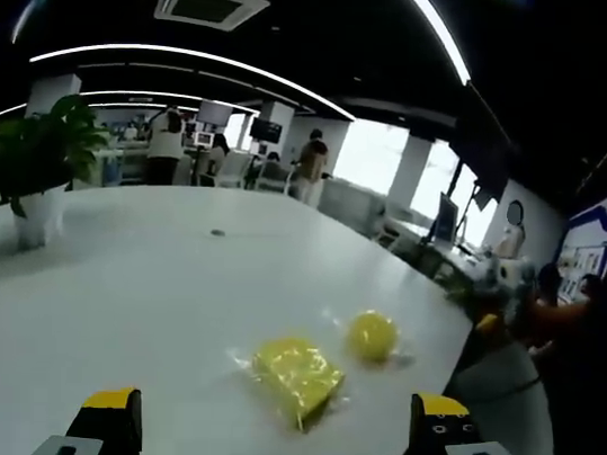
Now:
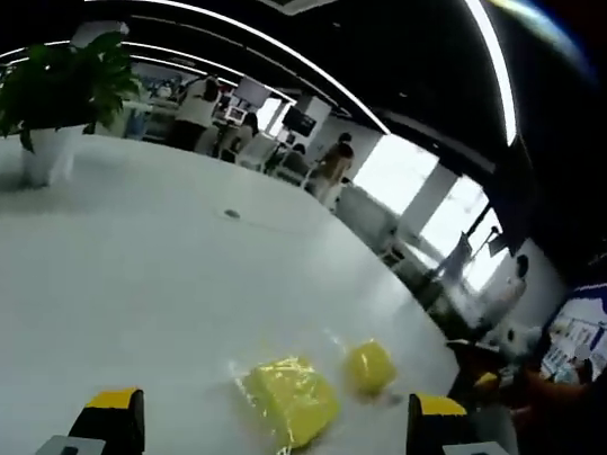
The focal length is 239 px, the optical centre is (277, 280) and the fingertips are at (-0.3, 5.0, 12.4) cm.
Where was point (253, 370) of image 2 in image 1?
[252, 353]
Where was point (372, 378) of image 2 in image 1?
[372, 345]
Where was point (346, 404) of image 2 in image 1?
[352, 374]
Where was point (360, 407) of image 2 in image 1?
[368, 373]
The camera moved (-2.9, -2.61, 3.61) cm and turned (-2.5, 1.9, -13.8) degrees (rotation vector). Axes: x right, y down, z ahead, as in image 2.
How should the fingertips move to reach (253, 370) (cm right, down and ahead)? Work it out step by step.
Match in image 1: (252, 353)
Lens distortion: small
Corrected for the turn = (252, 353) rotated by (2.5, -1.9, 13.8) degrees = (229, 333)
Parallax in y = 333 - 370 = -37 px
Pixels from centre = 333 - 280 = 53 px
Depth = (focal length * move down - pixels from centre * move ahead) / parallax = (239 * (-2.61) - 53 * 3.61) / (-37) = (-623.79 - 191.33) / (-37) = -815.12 / (-37) = 22.0 cm
Right of the camera: about -2.3 cm
Down from the camera: about 8.7 cm
From the fingertips = (right, down, depth) - fingertips = (-2.3, 8.7, 22.0) - (-0.3, 5.0, 12.4) = (-2.0, 3.7, 9.6) cm
If I closed now, would that point be between the fingertips? no
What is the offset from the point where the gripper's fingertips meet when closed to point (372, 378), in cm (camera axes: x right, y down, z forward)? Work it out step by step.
Match in image 1: (372, 345)
Lens distortion: too large to triangulate
Estimated depth: about 29.2 cm
Right of the camera: about 13.1 cm
Down from the camera: about 13.6 cm
From the fingertips = (right, down, depth) - fingertips = (13.1, 13.6, 29.2) - (-0.3, 5.0, 12.4) = (13.4, 8.6, 16.8) cm
If I closed now, would that point be between the fingertips? no
